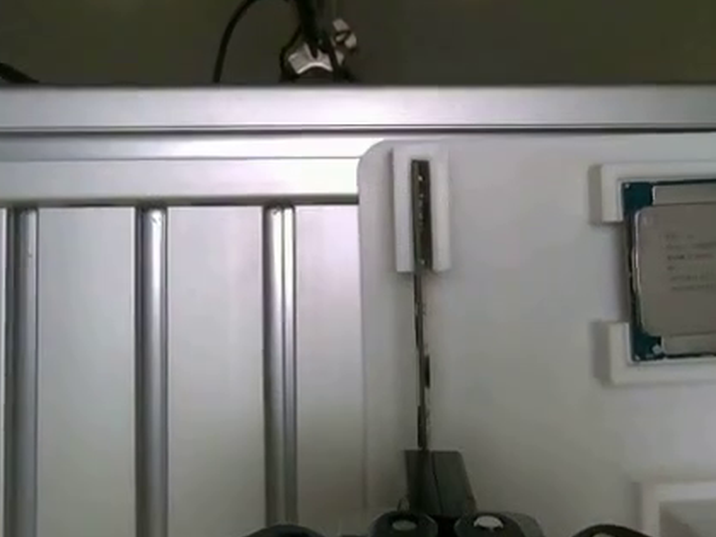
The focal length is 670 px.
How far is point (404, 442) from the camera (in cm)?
20.2
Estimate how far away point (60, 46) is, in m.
1.078
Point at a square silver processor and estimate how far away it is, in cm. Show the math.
Pixel: (708, 268)
Opposite edges: (704, 204), (708, 347)
Apparent size = √((708 - 704)² + (347 - 204)²) = 143 px
Physical size ≈ 4.2 cm
Distance from the camera = focal length × physical size / apparent size = 670 × 4.2 / 143 = 19.7 cm
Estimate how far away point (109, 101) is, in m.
0.211
